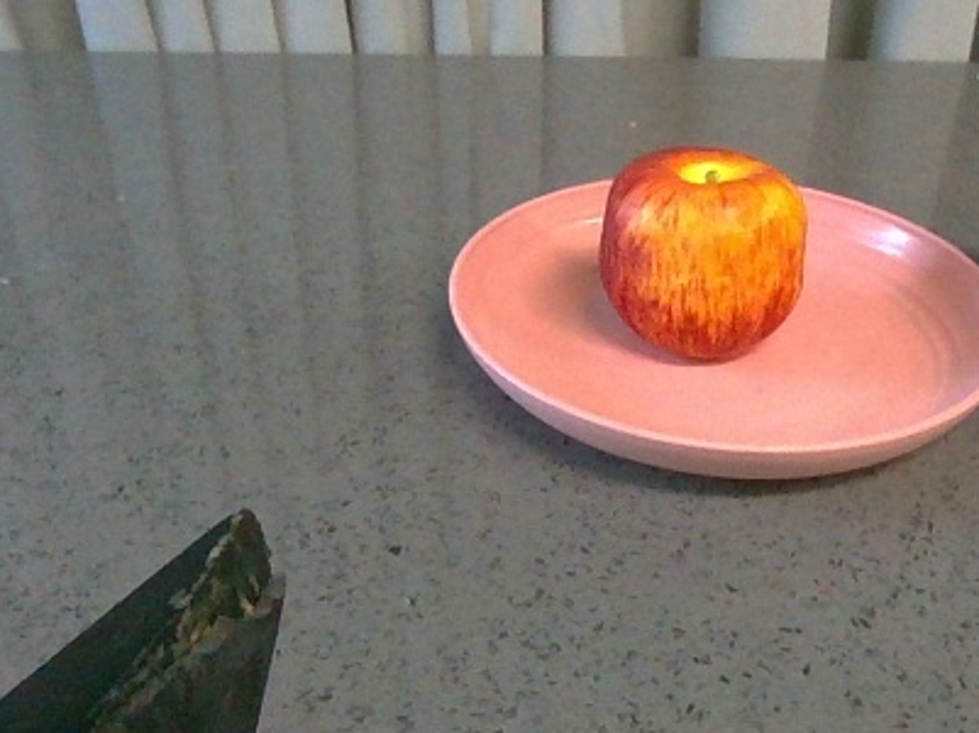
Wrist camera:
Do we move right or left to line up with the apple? Right
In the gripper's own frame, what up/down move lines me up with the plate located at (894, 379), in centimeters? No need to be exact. 11cm down
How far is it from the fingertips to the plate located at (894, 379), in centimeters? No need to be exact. About 25cm
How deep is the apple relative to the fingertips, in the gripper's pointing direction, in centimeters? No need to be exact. About 20cm
